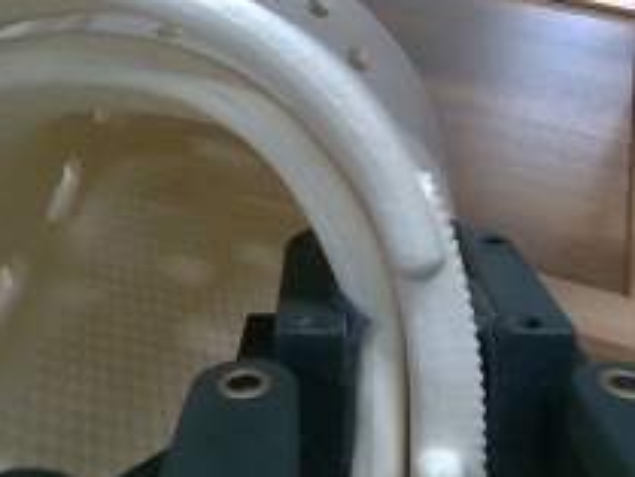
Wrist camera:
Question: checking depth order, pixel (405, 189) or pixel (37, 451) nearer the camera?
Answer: For pixel (405, 189) versus pixel (37, 451), closer to the camera is pixel (405, 189).

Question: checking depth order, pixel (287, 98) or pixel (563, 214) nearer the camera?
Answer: For pixel (287, 98) versus pixel (563, 214), closer to the camera is pixel (287, 98).

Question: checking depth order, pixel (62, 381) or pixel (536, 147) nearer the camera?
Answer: For pixel (62, 381) versus pixel (536, 147), closer to the camera is pixel (62, 381).

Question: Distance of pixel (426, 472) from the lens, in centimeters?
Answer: The photo places pixel (426, 472) at a depth of 7.4 cm.

